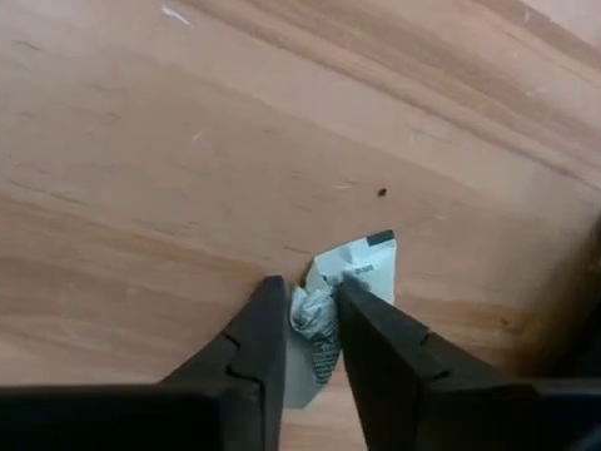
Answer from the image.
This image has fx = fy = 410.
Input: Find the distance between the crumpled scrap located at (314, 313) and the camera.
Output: 10.0 centimeters
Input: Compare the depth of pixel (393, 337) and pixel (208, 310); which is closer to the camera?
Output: pixel (393, 337)
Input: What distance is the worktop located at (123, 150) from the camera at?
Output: 7.9 centimeters
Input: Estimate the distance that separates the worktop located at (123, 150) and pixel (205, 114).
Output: 1.8 centimeters
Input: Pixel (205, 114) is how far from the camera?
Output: 8.1 centimeters
